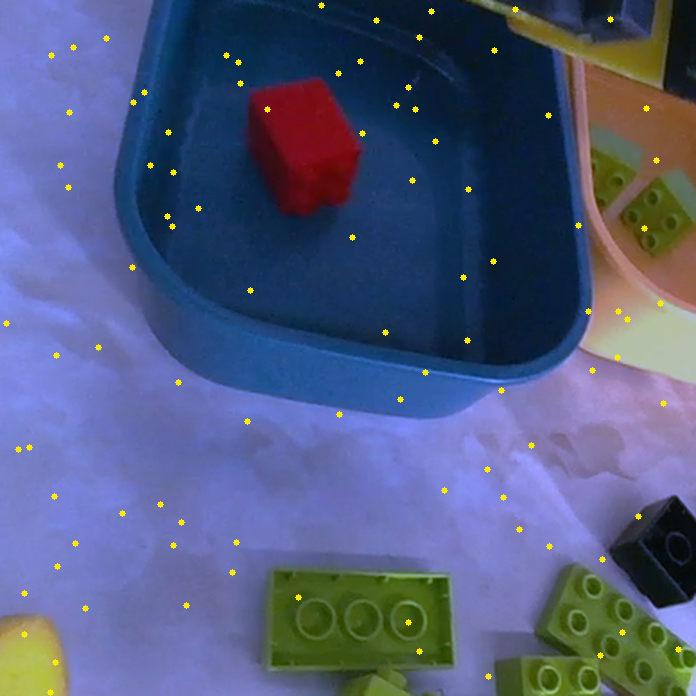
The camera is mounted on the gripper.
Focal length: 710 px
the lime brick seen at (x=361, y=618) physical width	3.2 cm
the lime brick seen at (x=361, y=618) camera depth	23.4 cm
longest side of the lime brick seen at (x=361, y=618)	6.3 cm
